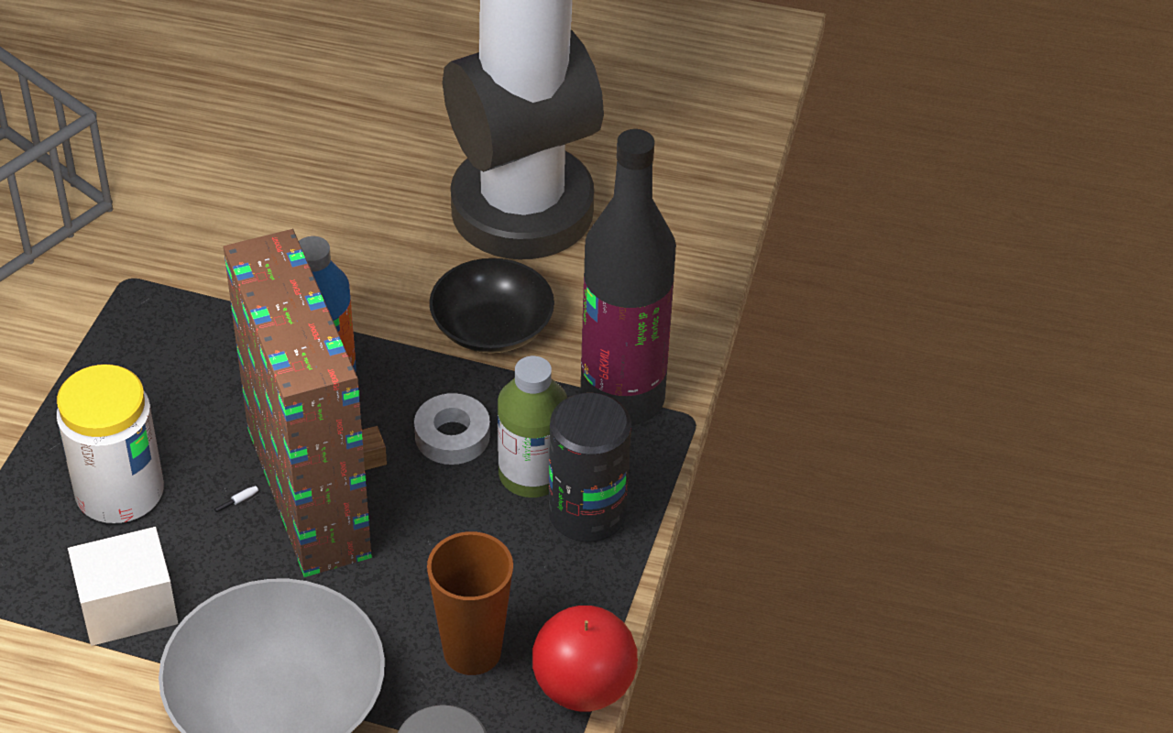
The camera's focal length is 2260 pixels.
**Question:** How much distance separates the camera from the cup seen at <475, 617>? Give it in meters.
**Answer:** 1.73 metres.

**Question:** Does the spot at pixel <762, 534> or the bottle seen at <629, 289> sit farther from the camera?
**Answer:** The spot at pixel <762, 534>.

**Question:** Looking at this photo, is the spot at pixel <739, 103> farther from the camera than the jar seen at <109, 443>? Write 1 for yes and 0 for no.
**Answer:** 1

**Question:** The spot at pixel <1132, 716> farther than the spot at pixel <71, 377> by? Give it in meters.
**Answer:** 0.74 metres.

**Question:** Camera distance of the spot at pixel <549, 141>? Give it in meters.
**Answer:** 2.04 metres.

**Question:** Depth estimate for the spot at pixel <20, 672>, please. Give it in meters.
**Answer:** 1.80 metres.

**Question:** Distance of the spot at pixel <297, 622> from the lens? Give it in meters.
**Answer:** 1.81 metres.

